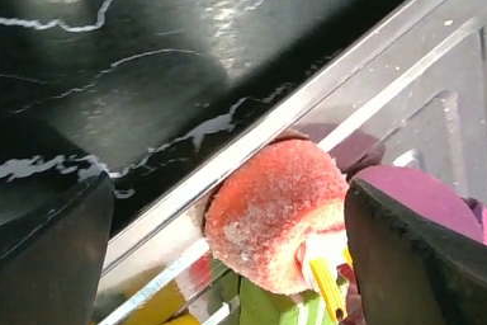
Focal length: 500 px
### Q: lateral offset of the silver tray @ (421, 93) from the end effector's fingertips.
right: 8.1 cm

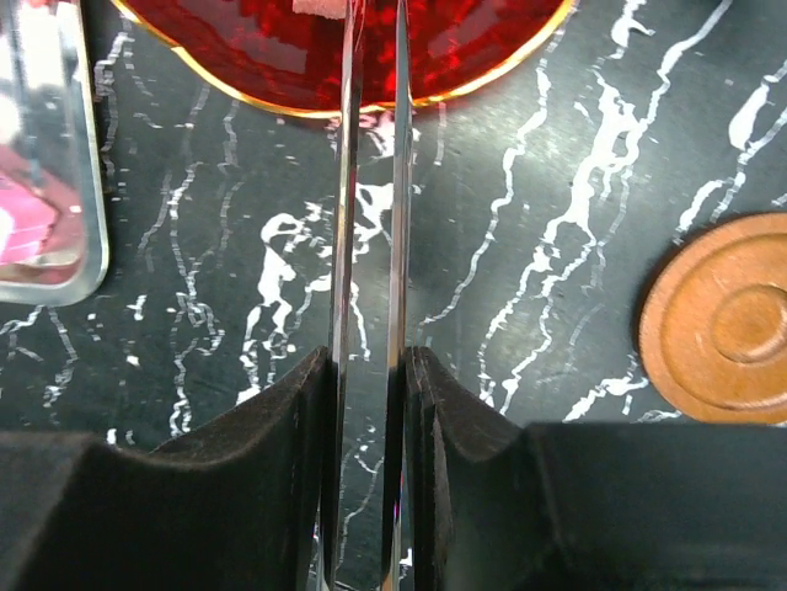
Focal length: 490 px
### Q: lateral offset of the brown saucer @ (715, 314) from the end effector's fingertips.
right: 16.7 cm

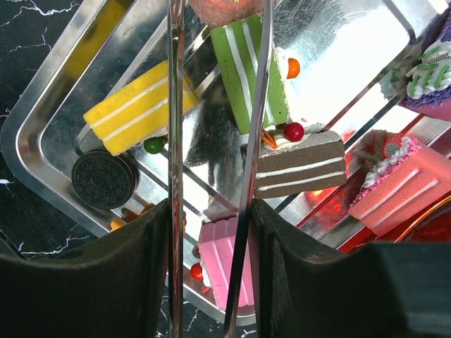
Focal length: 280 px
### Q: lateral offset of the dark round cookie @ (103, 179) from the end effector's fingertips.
left: 7.9 cm

